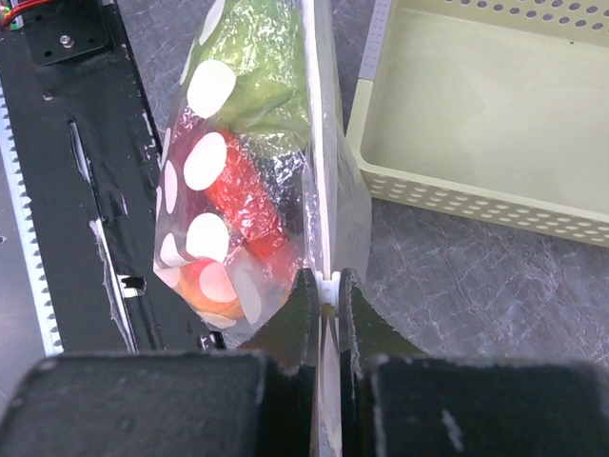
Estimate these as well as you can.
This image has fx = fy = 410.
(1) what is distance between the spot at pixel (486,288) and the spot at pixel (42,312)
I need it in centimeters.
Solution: 35.7 cm
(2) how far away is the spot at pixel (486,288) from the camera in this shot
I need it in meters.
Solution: 0.323 m
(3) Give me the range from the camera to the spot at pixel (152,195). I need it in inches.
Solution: 14.1 in
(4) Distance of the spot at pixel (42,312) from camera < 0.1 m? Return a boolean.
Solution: False
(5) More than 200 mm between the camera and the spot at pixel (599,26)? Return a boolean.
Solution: True
